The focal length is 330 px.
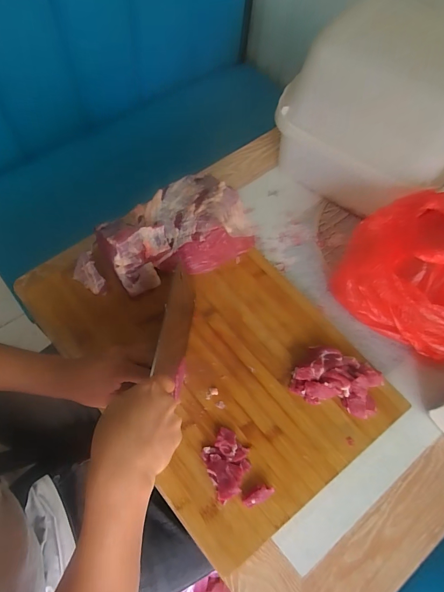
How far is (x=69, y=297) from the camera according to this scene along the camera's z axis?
1.693ft

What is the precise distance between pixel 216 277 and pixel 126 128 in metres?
1.062

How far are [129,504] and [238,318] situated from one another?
322 mm

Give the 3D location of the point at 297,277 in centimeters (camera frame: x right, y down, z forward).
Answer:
(12.7, -1.8, 60.9)

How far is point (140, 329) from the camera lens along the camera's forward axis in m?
0.485

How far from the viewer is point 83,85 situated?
4.116ft

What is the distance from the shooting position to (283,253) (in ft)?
2.072

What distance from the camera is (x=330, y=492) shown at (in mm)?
425

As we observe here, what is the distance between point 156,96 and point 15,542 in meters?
1.438

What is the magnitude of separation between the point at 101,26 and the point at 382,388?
4.299 ft

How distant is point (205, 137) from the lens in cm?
151.7

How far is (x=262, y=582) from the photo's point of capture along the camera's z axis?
0.359 metres

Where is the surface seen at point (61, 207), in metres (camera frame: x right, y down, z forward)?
(-0.633, -0.314, 1.352)

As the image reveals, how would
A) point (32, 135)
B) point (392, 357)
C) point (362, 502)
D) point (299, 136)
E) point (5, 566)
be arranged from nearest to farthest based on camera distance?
point (5, 566) → point (362, 502) → point (392, 357) → point (299, 136) → point (32, 135)

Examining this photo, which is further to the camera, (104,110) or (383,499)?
(104,110)

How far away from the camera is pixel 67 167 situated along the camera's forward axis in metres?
1.332

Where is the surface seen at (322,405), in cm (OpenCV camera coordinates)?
(13.7, 16.0, 45.1)

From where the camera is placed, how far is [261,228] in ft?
2.136

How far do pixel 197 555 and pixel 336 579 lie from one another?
204mm

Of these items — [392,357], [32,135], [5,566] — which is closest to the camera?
[5,566]

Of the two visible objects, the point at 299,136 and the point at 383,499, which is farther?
the point at 299,136

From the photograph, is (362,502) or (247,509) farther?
(362,502)

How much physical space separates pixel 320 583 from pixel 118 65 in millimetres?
1496
